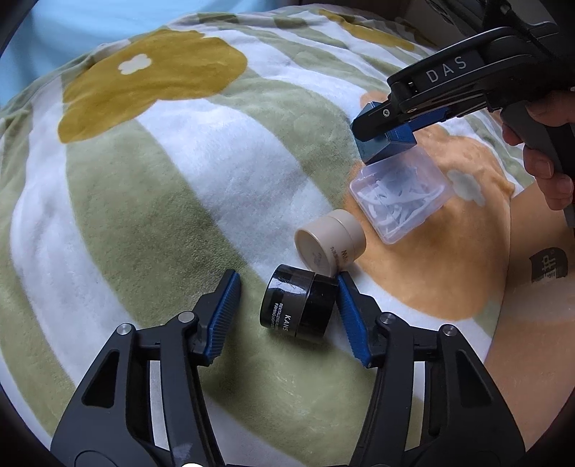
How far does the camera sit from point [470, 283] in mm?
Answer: 119
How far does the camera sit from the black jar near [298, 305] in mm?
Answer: 94
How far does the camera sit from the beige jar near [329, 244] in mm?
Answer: 110
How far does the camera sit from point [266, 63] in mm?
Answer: 220
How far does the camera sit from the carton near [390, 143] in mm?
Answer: 139
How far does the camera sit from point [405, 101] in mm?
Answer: 88
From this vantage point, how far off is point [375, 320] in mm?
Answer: 76
